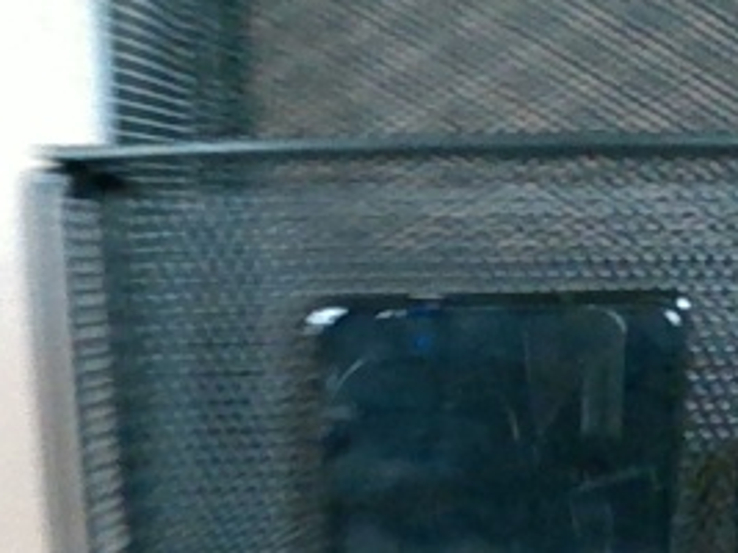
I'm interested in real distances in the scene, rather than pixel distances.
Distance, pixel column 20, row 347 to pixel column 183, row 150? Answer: Measured point to point, pixel column 20, row 347 and pixel column 183, row 150 are 0.191 m apart.
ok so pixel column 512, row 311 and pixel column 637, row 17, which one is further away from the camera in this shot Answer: As for pixel column 512, row 311 and pixel column 637, row 17, the farther away is pixel column 637, row 17.
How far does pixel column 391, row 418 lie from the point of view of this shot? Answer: Seen from the camera, pixel column 391, row 418 lies at a depth of 0.206 m.
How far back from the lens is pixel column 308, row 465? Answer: Pixel column 308, row 465 lies at roughly 0.216 m from the camera.
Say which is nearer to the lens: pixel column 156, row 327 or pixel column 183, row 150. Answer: In the depth comparison of pixel column 156, row 327 and pixel column 183, row 150, the closer one is pixel column 183, row 150.
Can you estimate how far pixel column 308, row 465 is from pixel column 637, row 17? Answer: Going straight from pixel column 637, row 17 to pixel column 308, row 465 covers 0.186 m.
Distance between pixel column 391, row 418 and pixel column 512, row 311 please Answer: The 3D distance between pixel column 391, row 418 and pixel column 512, row 311 comes to 0.031 m.
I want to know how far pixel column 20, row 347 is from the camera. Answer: Looking through the camera, pixel column 20, row 347 is about 0.347 m away.
